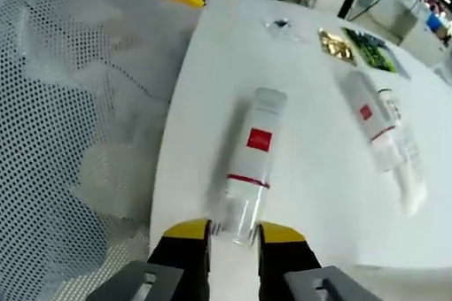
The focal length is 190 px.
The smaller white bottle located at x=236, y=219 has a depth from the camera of 11 centimetres.
